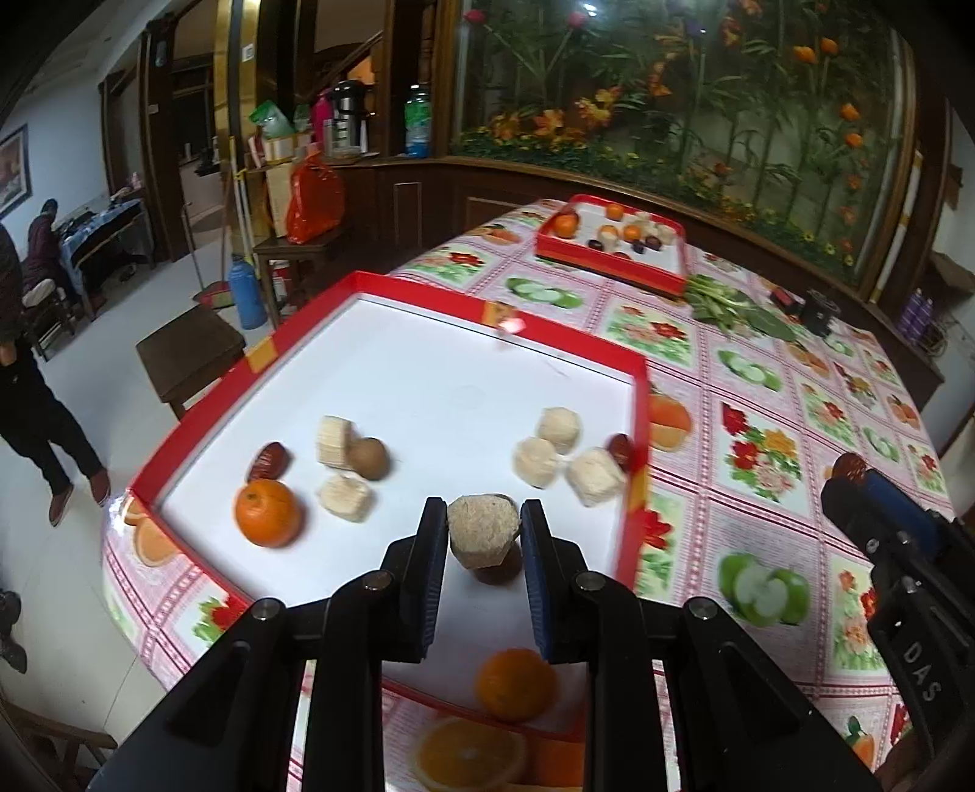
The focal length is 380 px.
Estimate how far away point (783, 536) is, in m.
0.180
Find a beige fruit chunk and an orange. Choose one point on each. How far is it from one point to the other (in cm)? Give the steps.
Beige fruit chunk: at (483, 529), depth ≈ 11.9 cm
Orange: at (269, 512), depth ≈ 13.8 cm
Difference across the image ≈ 9.1 cm
Depth difference = 13.8 - 11.9 = 1.9 cm
Straight-line distance = √(difference across the image² + depth difference²) = √(9.1² + 1.9²) = 9.3 cm
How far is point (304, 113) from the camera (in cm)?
119.7
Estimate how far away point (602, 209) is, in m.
0.566
